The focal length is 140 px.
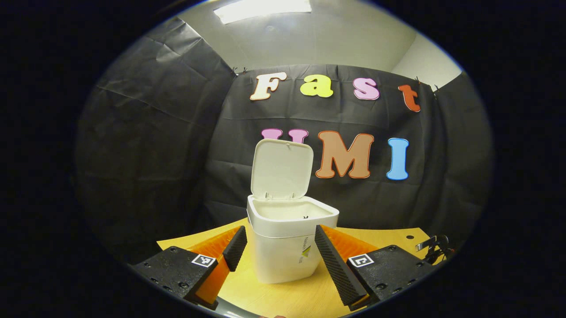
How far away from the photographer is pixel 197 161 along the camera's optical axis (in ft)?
2.725

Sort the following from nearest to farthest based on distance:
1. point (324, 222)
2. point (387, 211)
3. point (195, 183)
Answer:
point (324, 222), point (387, 211), point (195, 183)

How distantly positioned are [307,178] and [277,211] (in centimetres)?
15.7

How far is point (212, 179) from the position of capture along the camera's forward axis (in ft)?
3.091

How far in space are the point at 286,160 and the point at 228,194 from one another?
737 mm

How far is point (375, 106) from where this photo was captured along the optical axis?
2.236 ft

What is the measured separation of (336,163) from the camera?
757mm

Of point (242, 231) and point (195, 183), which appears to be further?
point (195, 183)

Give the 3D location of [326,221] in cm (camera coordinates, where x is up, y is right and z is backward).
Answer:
(-14.2, 9.0, -25.4)

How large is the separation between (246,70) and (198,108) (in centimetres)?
73.6

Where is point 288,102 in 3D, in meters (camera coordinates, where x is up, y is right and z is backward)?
(0.446, 0.036, -0.868)

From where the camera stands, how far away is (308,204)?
414 millimetres

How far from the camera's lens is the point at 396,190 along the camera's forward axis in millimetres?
623

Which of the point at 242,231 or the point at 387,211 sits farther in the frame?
the point at 387,211

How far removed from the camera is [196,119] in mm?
740

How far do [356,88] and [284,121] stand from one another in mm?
566

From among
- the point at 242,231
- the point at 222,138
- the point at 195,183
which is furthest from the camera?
the point at 222,138

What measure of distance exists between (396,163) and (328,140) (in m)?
0.464

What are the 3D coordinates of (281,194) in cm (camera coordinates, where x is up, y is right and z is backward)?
(-12.2, -0.4, -42.3)

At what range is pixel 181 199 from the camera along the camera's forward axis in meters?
0.689

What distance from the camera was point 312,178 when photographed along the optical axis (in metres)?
0.797

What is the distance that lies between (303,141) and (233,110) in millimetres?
631

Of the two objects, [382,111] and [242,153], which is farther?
[242,153]
